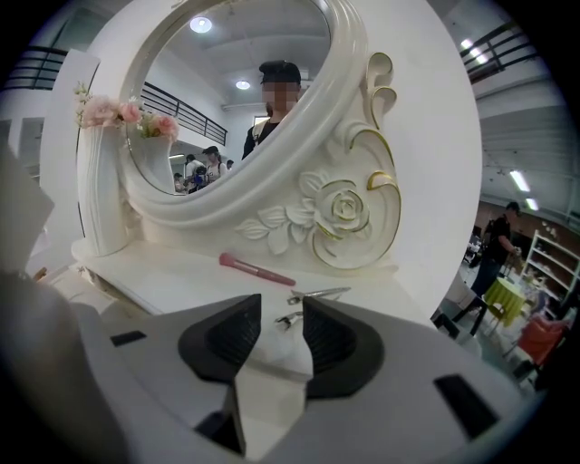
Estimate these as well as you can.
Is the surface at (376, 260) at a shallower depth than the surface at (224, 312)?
no

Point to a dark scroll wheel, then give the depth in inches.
not in the image

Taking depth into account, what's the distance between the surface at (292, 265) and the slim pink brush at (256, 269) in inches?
1.9 inches

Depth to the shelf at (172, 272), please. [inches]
6.3 inches

